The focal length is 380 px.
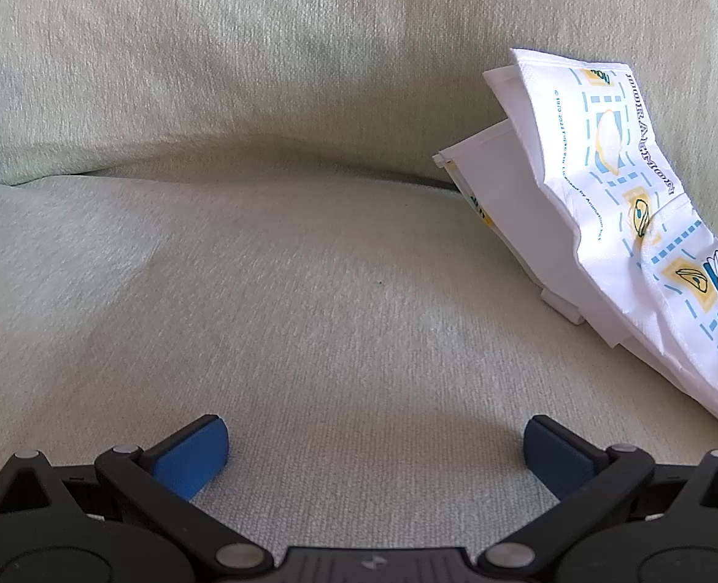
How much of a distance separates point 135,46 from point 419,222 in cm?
28.6

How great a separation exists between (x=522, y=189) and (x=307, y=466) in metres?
0.175

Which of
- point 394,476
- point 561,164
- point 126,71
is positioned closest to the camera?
point 394,476

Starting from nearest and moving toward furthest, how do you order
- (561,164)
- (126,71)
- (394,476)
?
(394,476), (561,164), (126,71)

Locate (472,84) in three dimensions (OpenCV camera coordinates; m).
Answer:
(0.080, -0.152, 0.237)

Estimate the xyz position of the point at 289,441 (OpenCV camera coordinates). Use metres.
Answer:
(-0.025, 0.052, 0.124)

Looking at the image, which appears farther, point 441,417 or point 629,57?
point 629,57

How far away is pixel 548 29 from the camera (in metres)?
0.195

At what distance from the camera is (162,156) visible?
11.29 inches

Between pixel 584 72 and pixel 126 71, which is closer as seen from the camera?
pixel 584 72

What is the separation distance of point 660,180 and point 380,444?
246mm

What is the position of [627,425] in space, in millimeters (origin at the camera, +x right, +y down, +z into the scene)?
(118, 56, 127)

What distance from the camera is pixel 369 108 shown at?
0.258 m

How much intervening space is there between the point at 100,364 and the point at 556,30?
340 millimetres

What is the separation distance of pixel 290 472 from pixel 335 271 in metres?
0.106

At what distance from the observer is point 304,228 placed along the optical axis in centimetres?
22.0

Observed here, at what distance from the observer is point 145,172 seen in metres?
0.290

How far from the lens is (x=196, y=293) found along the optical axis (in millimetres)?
176

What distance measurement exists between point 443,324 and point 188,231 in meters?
0.160

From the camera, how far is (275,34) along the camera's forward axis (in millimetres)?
227

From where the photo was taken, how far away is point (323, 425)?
130mm

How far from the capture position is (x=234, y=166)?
283 millimetres
